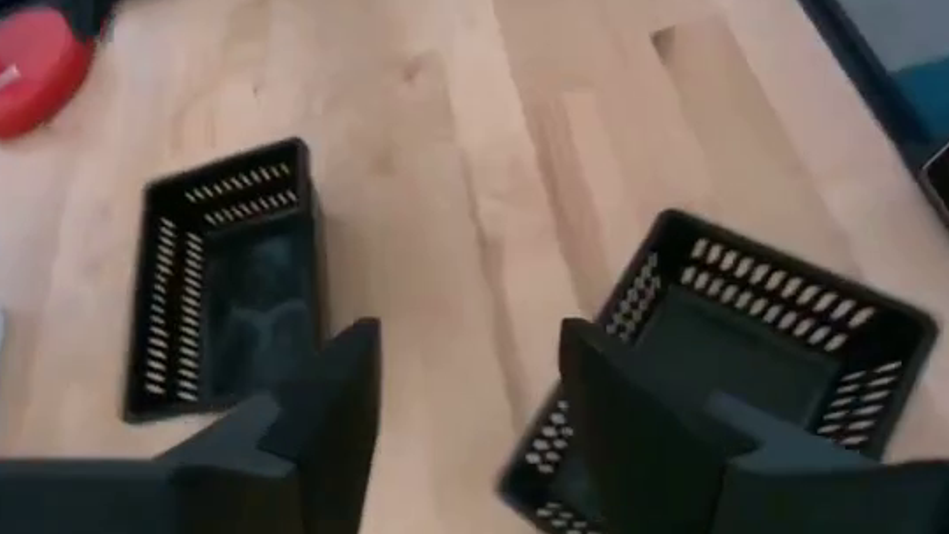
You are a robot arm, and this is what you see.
you're the gripper. is the black basket at (809,345) less than 10 centimetres from your fingertips? No.
